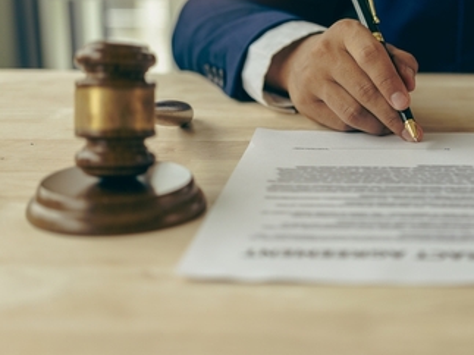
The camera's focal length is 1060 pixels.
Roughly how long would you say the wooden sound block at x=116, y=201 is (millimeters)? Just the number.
93
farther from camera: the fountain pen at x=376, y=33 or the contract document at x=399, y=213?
fountain pen
